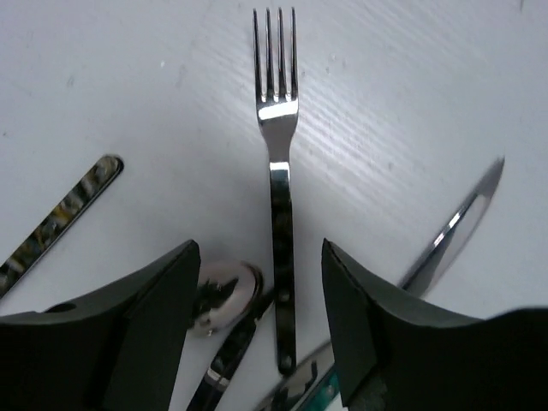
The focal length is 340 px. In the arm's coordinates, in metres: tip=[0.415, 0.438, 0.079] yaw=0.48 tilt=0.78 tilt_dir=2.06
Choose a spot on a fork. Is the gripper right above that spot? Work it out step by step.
Fork: at (278, 197)
Going straight down, the gripper lands at: (265, 228)
Gap right in the picture: about 0.009 m
Gap up in the picture: about 0.019 m
Picture right, in the arm's axes = (cos(yaw), sin(yaw)) = (cos(0.48), sin(0.48)) = (0.887, 0.462)
Picture up, in the arm's axes = (-sin(yaw), cos(yaw)) = (-0.462, 0.887)
Move = gap right * picture right + gap up * picture up = 0.009 * (0.887, 0.462) + 0.019 * (-0.462, 0.887) = (-0.001, 0.021) m
Target = tip + move = (0.415, 0.438) + (-0.001, 0.021) = (0.414, 0.459) m
Distance to move = sqrt((-0.001)^2 + 0.021^2) = 0.021 m
Lined up (within 0.02 m)? 0.021 >= 0.02, so no
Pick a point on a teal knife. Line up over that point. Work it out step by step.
Teal knife: at (455, 227)
Going straight down, the gripper lands at: (265, 228)
Gap right in the picture: about 0.116 m
Gap up in the picture: about 0.000 m
Picture right, in the arm's axes = (cos(yaw), sin(yaw)) = (cos(0.48), sin(0.48)) = (0.887, 0.462)
Picture up, in the arm's axes = (-sin(yaw), cos(yaw)) = (-0.462, 0.887)
Move = gap right * picture right + gap up * picture up = 0.116 * (0.887, 0.462) + 0.000 * (-0.462, 0.887) = (0.103, 0.054) m
Target = tip + move = (0.415, 0.438) + (0.103, 0.054) = (0.518, 0.492) m
Distance to move = sqrt(0.103^2 + 0.054^2) = 0.116 m
Already lined up (within 0.02 m)? 0.116 >= 0.02, so no
